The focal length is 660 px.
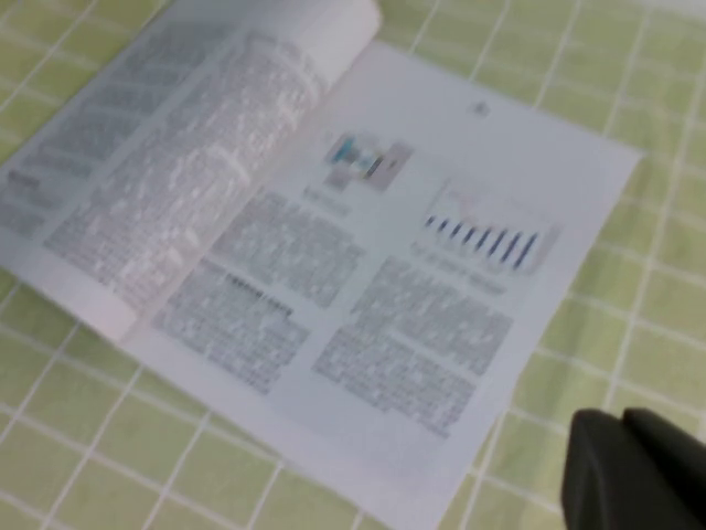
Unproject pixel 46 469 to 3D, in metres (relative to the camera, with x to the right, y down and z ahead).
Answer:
(-0.163, 0.102, 0.364)

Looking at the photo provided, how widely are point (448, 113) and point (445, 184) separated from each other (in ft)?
0.200

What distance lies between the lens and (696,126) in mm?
450

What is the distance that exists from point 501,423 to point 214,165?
233mm

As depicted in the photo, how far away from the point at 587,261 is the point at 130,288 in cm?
27.2

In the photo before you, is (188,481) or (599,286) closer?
(188,481)

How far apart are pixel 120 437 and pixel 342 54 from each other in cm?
29.2

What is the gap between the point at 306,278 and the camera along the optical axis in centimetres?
40.6

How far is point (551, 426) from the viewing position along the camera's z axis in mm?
359

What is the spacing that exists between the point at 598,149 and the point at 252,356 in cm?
26.4

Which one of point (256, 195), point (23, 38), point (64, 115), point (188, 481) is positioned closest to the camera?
point (188, 481)

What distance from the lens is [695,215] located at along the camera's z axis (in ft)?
1.366

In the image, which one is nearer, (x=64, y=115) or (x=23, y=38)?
(x=64, y=115)

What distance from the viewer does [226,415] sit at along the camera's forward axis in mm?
371

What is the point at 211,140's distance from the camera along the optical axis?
1.393 feet

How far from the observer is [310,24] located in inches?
17.80

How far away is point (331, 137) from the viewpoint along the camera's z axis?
45.5 centimetres

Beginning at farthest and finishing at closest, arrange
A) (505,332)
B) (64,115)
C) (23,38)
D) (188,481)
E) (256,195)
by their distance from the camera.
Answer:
(23,38), (64,115), (256,195), (505,332), (188,481)

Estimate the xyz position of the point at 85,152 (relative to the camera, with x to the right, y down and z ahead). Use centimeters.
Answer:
(-17.5, -8.7, 44.6)

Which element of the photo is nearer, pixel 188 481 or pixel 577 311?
pixel 188 481

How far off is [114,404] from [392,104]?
0.270 m

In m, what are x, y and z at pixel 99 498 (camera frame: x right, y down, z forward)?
(-0.132, 0.115, 0.356)

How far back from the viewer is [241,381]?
379mm
